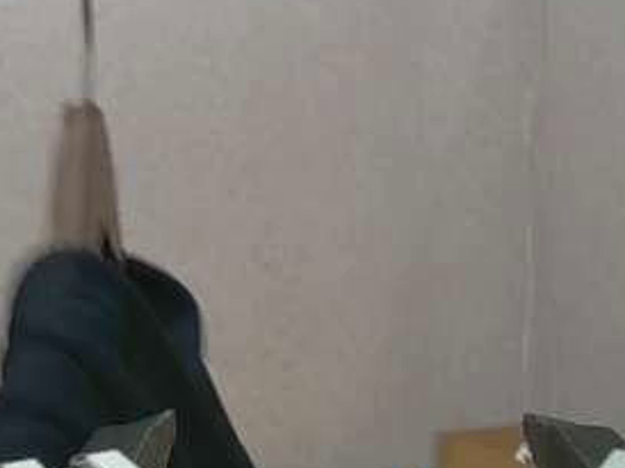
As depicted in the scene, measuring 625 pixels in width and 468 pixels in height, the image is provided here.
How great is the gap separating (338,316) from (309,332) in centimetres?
8.2

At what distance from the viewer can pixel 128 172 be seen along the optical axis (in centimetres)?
200.1

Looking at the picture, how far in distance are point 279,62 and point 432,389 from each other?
867mm

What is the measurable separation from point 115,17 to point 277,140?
0.459 m

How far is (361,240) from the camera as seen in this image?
2.161m

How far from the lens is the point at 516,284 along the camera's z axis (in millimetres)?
2113

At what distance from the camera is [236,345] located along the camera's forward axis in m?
2.074

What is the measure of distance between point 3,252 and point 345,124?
2.748ft

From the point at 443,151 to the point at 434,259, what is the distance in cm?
26.4

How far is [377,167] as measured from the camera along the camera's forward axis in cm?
217.2

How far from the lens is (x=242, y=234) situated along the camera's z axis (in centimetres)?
208.4

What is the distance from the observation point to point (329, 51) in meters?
2.145

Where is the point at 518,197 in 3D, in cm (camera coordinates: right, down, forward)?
(49.2, -8.7, 213.4)

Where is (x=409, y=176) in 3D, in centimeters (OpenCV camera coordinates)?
(23.6, -13.8, 218.2)

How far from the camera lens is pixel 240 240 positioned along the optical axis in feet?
6.837

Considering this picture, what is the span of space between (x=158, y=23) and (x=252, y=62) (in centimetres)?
23.1

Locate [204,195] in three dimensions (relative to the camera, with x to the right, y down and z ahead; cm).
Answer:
(-24.8, -8.9, 206.0)

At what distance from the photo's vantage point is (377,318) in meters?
2.167
